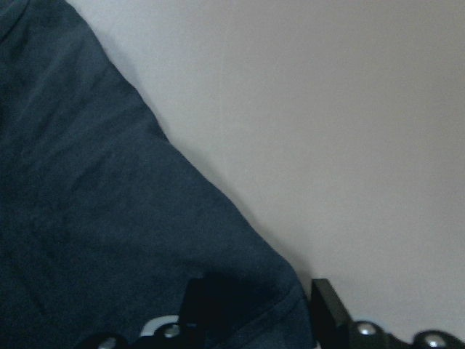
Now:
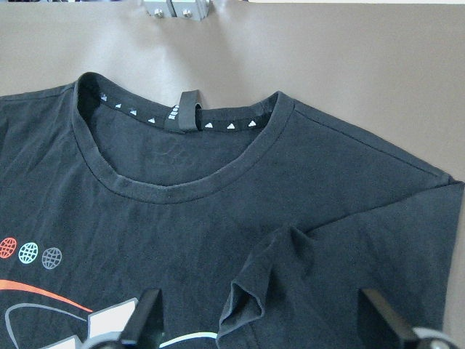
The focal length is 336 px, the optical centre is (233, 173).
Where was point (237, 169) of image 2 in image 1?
out of view
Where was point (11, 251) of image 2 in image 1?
out of view
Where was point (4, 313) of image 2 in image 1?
out of view
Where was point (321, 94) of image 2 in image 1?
out of view
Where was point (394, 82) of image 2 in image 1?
out of view
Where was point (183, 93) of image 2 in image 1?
out of view
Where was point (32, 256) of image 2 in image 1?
out of view
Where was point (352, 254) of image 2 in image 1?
out of view
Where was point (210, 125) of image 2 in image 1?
out of view
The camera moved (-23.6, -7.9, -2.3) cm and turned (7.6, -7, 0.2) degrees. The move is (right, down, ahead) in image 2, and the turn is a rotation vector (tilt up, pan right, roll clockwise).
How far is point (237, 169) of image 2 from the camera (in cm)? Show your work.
Same point in image 1: out of view, so can't triangulate
Depth: about 29.4 cm
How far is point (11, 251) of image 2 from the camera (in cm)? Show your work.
Same point in image 1: out of view, so can't triangulate
Depth: about 29.5 cm
